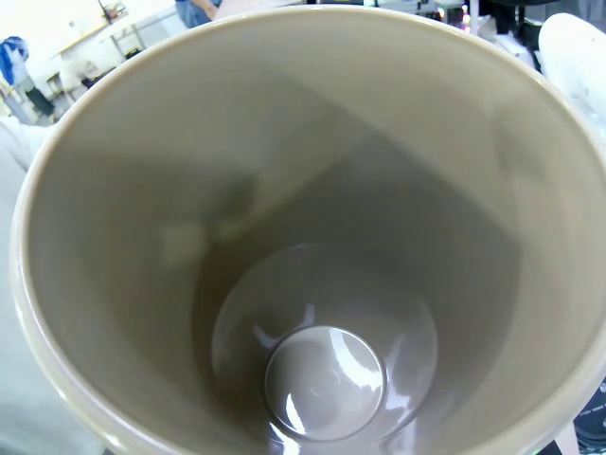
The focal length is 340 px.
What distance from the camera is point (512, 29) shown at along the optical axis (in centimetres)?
140.8

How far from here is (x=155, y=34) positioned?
249.3cm

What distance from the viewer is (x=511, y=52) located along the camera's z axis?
4.385ft

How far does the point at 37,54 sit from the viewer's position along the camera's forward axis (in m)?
2.717

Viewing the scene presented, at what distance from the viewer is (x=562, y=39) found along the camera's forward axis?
1.193ft

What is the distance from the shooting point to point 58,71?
297.0 centimetres

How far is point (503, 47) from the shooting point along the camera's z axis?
1390 millimetres

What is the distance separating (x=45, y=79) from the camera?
3019 mm
